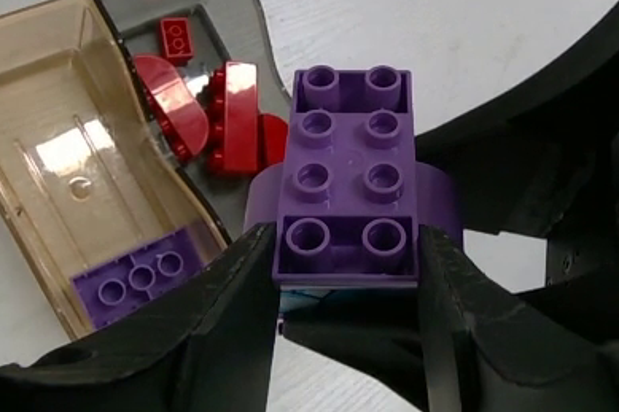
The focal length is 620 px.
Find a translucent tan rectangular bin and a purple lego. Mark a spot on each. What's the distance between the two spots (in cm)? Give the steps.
Translucent tan rectangular bin: pixel (27, 85), depth ≈ 33.5 cm
Purple lego: pixel (151, 271), depth ≈ 32.4 cm
Gap in the image plane ≈ 12.2 cm
Depth gap = 33.5 − 32.4 = 1.1 cm
Distance = √(gap in the image plane² + depth gap²) = √(12.2² + 1.1²) = 12.2 cm
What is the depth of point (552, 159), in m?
0.179
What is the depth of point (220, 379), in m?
0.092
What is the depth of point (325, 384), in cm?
38.4
